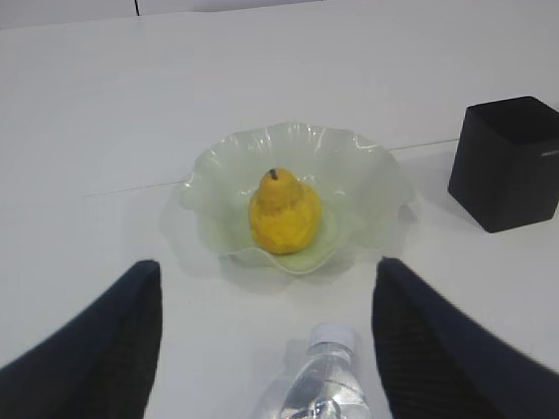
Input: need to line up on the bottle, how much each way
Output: right by 0.038 metres, then down by 0.169 metres
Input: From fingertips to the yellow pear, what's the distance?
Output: 0.309 metres
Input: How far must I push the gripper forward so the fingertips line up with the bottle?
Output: 0.134 metres
